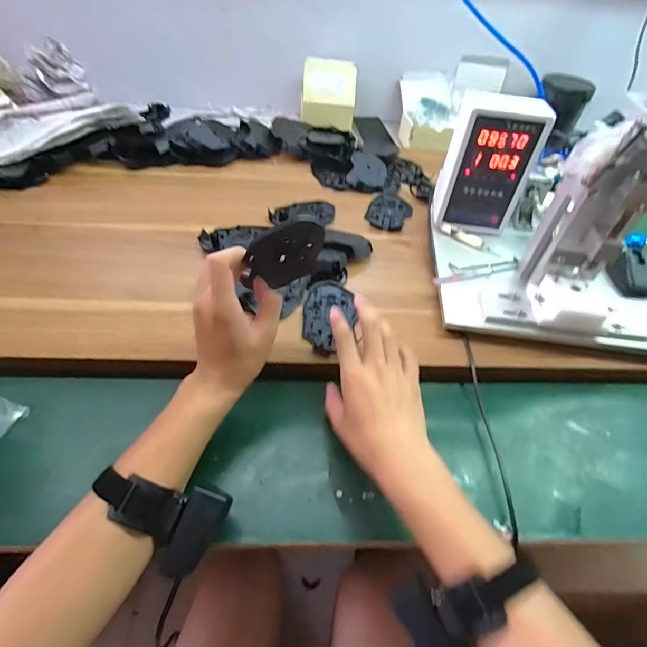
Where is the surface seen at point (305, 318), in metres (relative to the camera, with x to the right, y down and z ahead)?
(-0.023, -0.006, 0.499)

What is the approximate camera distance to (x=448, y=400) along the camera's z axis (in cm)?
45.8

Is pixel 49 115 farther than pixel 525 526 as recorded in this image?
Yes

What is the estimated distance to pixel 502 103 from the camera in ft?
1.67

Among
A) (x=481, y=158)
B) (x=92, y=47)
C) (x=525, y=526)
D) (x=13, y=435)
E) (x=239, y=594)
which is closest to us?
(x=525, y=526)

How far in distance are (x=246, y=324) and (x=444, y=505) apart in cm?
22.0

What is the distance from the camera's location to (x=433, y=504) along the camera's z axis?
1.000 feet

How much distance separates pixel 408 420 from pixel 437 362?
126mm

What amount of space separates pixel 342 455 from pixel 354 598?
205 mm

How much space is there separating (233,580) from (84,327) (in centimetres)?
35.6

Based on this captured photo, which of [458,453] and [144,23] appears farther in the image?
[144,23]

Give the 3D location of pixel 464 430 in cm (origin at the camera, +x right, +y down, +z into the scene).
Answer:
(15.8, 12.0, 44.3)

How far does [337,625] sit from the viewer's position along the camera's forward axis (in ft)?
1.57

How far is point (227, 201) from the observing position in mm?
706

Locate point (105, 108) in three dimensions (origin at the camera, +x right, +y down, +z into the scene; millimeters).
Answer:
(-398, -391, 722)

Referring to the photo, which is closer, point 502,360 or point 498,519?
point 498,519

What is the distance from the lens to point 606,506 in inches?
15.89

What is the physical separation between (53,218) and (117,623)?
0.89 m

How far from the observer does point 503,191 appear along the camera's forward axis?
0.56m

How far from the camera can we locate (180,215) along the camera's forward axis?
0.66 m

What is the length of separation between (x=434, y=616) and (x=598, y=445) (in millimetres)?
285

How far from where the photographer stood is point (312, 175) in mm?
755

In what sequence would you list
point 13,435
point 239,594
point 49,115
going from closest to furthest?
point 13,435
point 239,594
point 49,115
